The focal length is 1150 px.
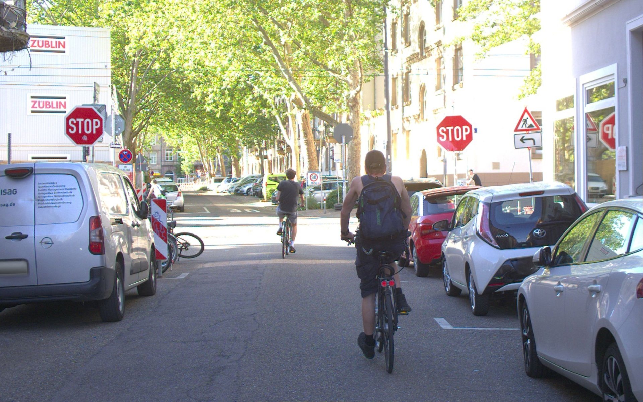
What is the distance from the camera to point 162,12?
63245 mm

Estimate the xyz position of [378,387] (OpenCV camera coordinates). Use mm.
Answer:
(447, 1431, 8685)

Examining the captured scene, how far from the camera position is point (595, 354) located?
276 inches

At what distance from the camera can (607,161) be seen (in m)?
22.0

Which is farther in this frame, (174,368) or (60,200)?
(60,200)

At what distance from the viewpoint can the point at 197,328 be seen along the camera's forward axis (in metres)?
11.9

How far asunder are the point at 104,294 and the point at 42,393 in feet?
12.2

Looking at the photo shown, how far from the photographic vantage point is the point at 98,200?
1232 centimetres

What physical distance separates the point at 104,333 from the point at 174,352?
198 cm

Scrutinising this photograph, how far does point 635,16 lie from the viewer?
19148mm

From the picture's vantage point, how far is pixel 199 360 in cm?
972

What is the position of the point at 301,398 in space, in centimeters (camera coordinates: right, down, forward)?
(-13, 143, 822)

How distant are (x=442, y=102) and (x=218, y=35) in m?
13.0

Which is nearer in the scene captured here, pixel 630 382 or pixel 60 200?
pixel 630 382

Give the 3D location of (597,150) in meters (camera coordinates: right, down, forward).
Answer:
(5.32, -0.88, 21.94)

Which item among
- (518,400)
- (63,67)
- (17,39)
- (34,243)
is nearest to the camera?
(518,400)

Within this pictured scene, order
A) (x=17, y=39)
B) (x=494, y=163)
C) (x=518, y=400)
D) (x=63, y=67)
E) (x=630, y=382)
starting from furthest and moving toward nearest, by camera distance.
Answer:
(x=63, y=67) → (x=494, y=163) → (x=17, y=39) → (x=518, y=400) → (x=630, y=382)

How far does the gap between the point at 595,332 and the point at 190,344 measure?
477cm

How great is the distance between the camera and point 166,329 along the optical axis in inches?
472

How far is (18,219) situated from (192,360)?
11.3 ft

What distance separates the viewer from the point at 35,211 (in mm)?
12217

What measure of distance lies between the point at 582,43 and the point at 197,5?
107 ft

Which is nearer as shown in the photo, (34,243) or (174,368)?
(174,368)
